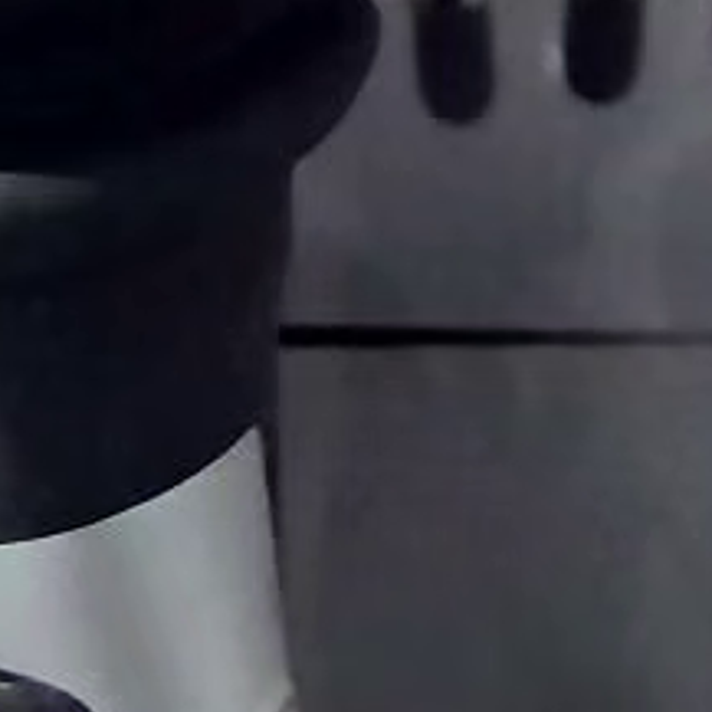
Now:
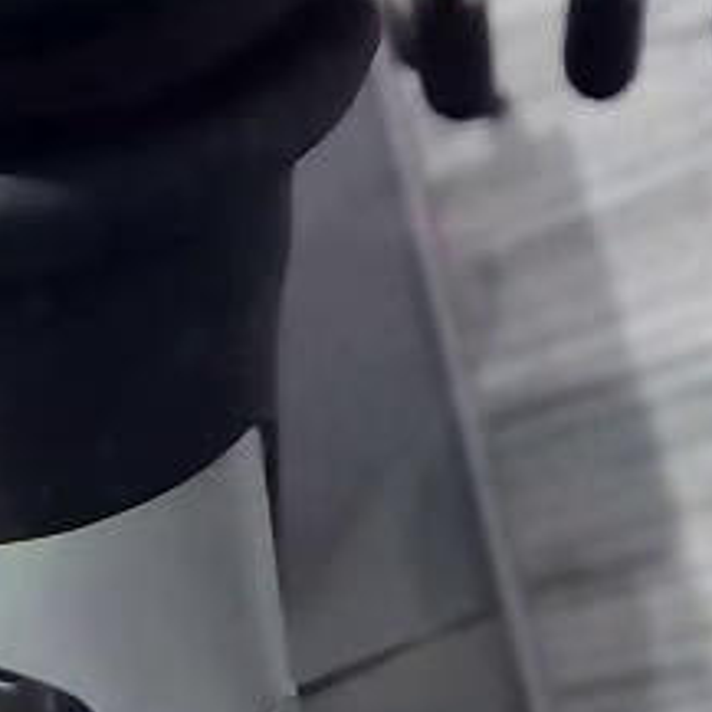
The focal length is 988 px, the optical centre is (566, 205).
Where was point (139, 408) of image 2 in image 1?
on the gripper
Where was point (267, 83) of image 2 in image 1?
on the gripper
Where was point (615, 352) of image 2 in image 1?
out of view
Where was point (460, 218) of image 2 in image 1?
out of view
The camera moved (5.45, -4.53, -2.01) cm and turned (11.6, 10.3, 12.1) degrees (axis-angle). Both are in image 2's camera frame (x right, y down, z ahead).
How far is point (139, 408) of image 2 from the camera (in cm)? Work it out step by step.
Same point in image 1: it moves with the camera, so can't triangulate
Depth ≈ 6.5 cm
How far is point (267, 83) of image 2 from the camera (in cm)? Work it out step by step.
Same point in image 1: it moves with the camera, so can't triangulate
Depth ≈ 6.2 cm
